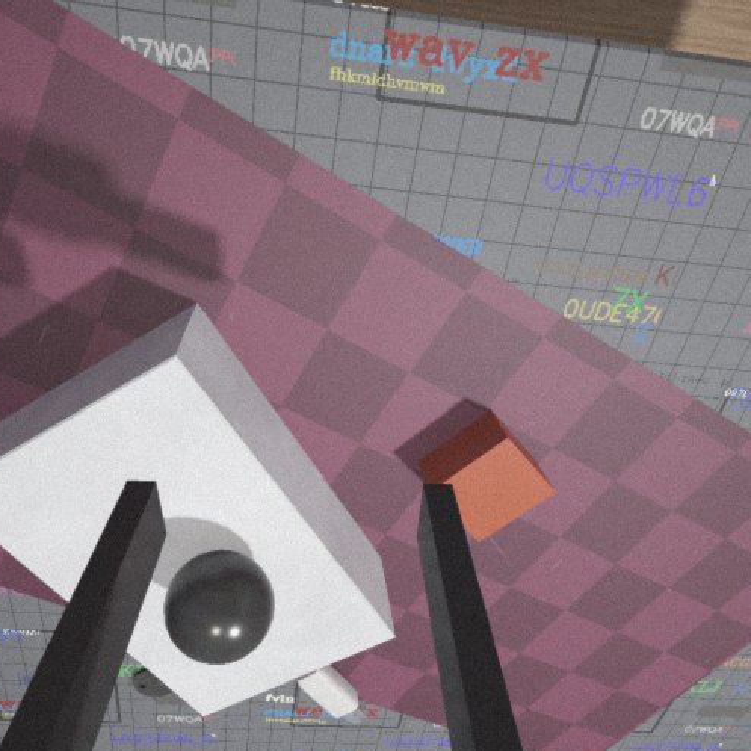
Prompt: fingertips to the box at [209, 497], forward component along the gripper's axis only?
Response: Measured along the approach axis, the fingertips are short of the box at [209, 497] by 5.3 centimeters.

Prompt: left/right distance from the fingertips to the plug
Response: The left/right displacement of the plug relative to the tool tip is 1.1 centimeters right.

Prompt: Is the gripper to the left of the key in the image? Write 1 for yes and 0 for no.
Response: 0

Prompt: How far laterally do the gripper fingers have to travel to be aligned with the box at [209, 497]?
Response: I need to move sideways to line up with the box at [209, 497], and the move is 3.5 centimeters left.

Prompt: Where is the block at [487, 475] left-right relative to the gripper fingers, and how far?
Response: The left/right displacement of the block at [487, 475] relative to the tool tip is 7.5 centimeters right.

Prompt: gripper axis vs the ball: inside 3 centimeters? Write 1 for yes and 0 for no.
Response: 0

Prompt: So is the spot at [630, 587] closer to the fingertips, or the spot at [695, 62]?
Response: If you compare the spot at [630, 587] and the spot at [695, 62], the one nearest the gripper jaws is the spot at [695, 62].

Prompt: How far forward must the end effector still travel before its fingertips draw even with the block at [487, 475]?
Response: To be level with the block at [487, 475], the gripper must still advance 8.6 centimeters.

